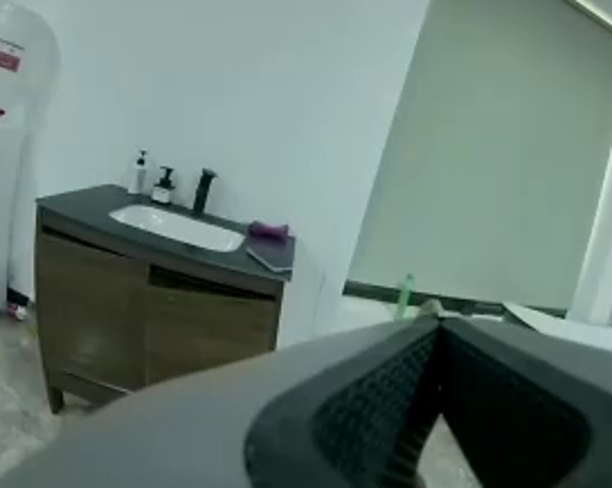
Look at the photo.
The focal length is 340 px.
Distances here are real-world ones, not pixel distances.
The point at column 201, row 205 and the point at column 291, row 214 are 1.2 ft apart.
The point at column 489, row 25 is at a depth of 4.5 ft.
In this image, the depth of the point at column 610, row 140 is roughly 5.1 ft.
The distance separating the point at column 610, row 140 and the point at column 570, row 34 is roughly 2.6 ft.
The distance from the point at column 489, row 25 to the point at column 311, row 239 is 4.8 ft.
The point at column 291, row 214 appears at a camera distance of 5.0 ft.
